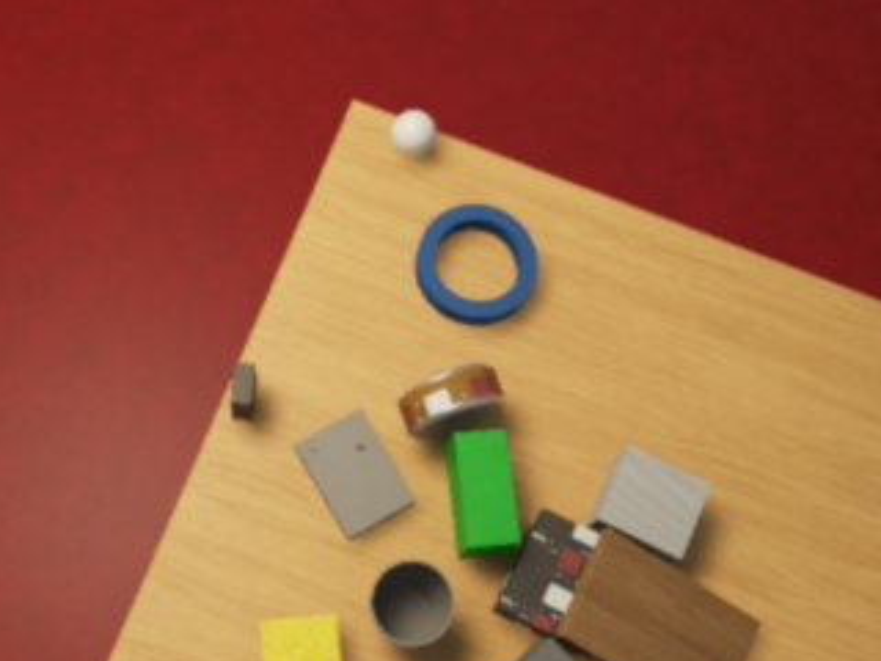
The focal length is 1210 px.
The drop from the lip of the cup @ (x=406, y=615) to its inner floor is 6.5 centimetres.
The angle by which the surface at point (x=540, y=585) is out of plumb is 90°.
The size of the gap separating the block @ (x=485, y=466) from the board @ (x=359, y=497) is 3.0 centimetres.
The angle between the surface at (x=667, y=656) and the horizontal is 18°.
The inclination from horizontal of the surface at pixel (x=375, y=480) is 0°.
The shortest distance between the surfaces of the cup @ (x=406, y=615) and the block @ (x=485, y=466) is 2.9 centimetres.
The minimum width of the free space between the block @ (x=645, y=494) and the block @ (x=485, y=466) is 6.7 centimetres.
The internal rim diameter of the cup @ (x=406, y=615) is 6.2 centimetres.
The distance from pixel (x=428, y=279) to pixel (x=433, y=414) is 14.5 centimetres.
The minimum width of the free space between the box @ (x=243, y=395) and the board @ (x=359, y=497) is 4.1 centimetres.
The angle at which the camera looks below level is 69°.
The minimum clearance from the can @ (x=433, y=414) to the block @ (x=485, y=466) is 1.1 centimetres.
